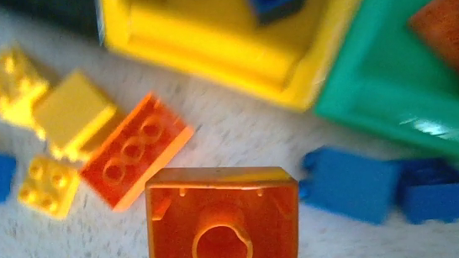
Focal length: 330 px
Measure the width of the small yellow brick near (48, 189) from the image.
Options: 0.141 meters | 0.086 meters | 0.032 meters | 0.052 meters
0.032 meters

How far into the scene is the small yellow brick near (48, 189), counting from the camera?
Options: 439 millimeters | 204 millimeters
204 millimeters

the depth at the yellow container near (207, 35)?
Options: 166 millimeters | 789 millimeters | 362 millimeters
166 millimeters

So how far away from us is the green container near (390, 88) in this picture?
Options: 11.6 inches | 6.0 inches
6.0 inches

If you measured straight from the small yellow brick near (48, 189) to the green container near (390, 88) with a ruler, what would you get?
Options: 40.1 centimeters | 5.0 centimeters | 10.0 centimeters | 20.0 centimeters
20.0 centimeters

